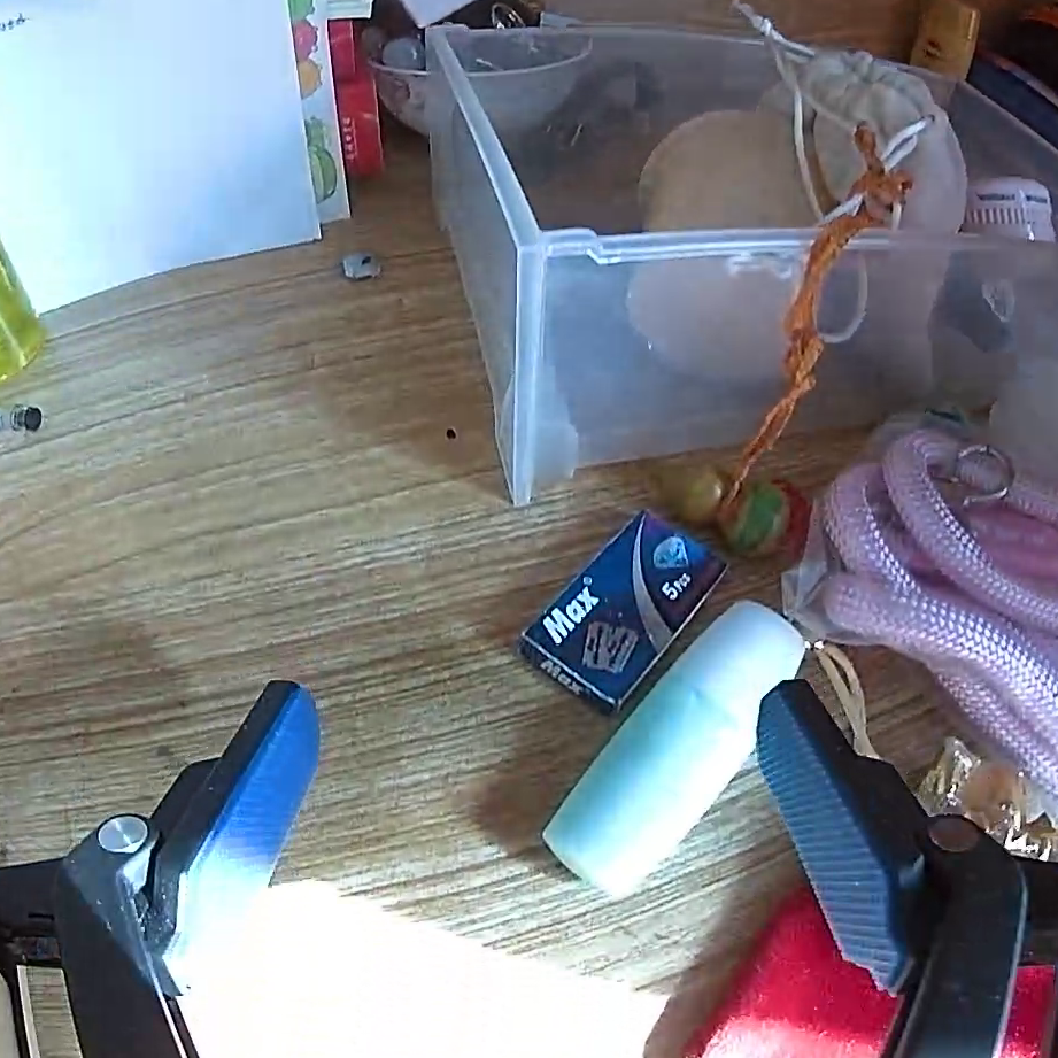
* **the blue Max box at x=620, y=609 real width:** 2.6 centimeters
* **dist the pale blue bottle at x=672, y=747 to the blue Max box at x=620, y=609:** 3.6 centimeters
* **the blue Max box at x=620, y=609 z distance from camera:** 15.8 centimeters
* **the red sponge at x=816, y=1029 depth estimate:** 10.1 centimeters
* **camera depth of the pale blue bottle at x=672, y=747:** 13.2 centimeters
